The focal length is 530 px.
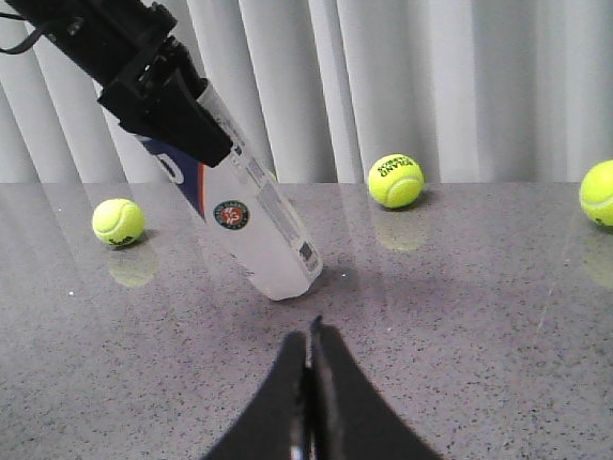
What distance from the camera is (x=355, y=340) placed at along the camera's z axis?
425 mm

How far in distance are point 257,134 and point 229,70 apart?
107mm

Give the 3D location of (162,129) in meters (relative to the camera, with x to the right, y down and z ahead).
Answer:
(-0.102, -0.071, 0.373)

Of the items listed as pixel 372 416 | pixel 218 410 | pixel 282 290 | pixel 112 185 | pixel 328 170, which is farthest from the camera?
pixel 112 185

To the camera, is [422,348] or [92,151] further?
[92,151]

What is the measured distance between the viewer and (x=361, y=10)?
2.204ft

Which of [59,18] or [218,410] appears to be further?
[218,410]

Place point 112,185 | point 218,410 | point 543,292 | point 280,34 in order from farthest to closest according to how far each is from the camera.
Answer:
point 112,185
point 280,34
point 543,292
point 218,410

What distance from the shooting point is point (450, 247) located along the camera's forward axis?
0.539m

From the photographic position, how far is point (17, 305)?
0.621 metres

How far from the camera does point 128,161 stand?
40.75 inches

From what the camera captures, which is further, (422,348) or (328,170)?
(328,170)

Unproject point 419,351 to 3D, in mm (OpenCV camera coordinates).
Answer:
(85, 91, 398)

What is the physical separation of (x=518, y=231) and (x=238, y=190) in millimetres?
298

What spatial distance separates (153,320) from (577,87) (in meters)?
0.534

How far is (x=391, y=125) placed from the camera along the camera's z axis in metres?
0.734

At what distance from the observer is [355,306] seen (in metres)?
0.472

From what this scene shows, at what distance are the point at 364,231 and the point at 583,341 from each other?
0.285m

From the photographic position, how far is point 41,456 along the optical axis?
1.230 feet

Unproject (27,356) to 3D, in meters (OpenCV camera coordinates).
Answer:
(-0.266, 0.121, 0.507)

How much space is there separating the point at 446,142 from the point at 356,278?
0.932ft

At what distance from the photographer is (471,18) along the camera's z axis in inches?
24.19

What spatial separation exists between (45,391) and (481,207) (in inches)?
19.09
